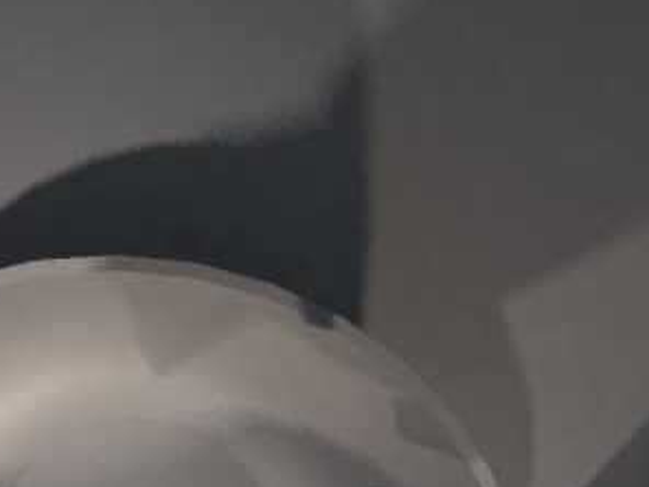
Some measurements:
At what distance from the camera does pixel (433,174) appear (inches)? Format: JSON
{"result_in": 7.8}
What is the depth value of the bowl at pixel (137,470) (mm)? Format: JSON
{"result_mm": 194}
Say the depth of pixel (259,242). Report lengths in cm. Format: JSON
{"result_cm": 19.4}
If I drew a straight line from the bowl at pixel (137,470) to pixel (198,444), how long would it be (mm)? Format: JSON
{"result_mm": 18}
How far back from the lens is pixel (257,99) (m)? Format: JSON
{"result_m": 0.189}
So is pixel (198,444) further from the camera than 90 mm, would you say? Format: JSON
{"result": true}
